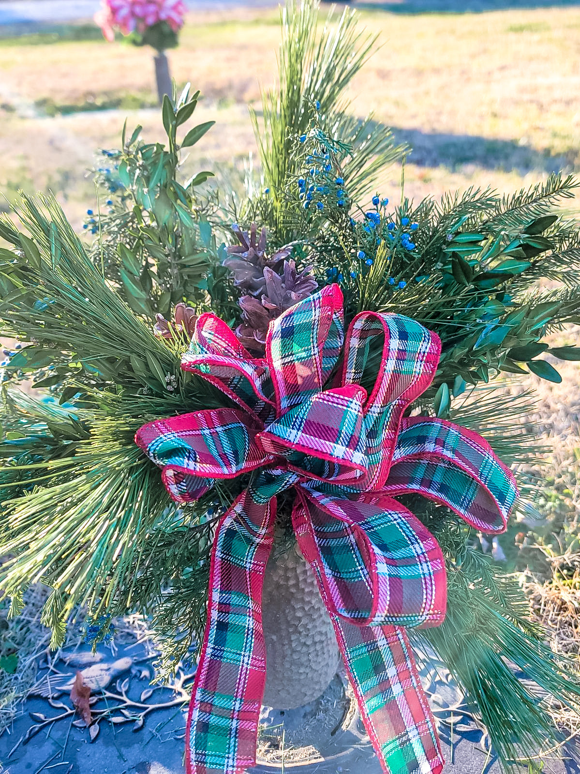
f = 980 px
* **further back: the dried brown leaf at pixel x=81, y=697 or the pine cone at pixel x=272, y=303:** the dried brown leaf
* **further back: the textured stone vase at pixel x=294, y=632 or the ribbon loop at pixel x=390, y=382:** the textured stone vase
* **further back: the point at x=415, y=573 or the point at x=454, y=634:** the point at x=454, y=634
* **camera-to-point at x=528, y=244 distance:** 92.1cm
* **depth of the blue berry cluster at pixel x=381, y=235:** 94.4cm
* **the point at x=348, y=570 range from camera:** 88.0cm
